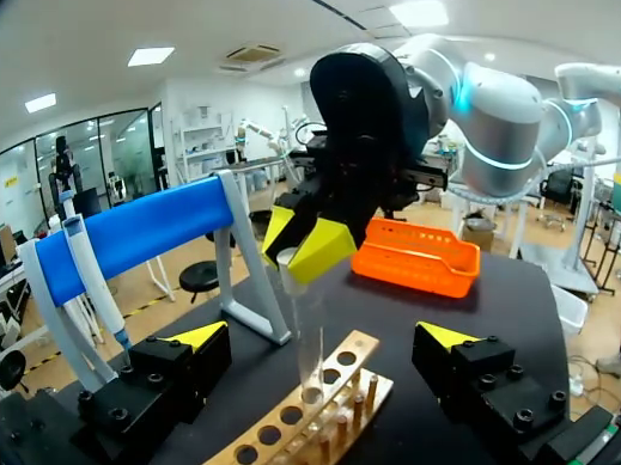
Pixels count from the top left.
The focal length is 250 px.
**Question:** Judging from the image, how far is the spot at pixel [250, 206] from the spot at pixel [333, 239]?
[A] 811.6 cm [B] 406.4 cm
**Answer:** [B]

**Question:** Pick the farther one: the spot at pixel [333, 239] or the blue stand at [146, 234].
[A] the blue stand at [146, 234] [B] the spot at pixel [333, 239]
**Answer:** [A]

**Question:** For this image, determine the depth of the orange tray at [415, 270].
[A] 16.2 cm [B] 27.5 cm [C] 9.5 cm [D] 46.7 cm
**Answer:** [D]

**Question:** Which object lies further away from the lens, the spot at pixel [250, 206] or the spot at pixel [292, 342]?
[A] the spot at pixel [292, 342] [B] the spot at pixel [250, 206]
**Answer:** [B]

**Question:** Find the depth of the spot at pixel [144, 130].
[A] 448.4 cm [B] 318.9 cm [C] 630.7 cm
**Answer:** [A]

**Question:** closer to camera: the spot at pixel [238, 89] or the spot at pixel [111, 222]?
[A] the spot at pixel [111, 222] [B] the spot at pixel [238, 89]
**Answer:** [A]

